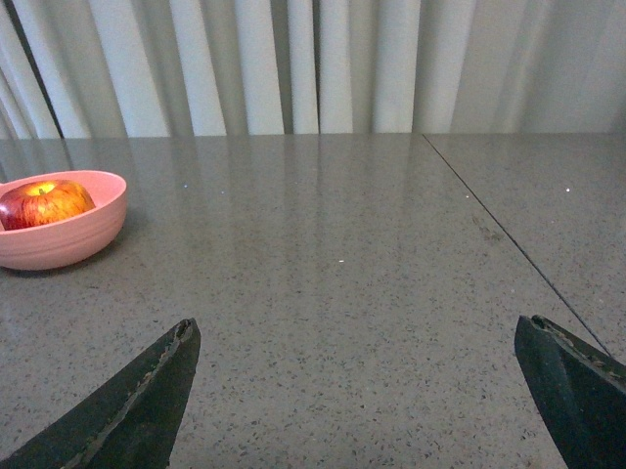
> So is the apple left of the fingers, or right of them?
left
> how far is the pink bowl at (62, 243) away from the gripper tips
Roughly is fine.
291 mm
> tcp to the apple along the approach axis, how far
Roughly is fine.
217 mm
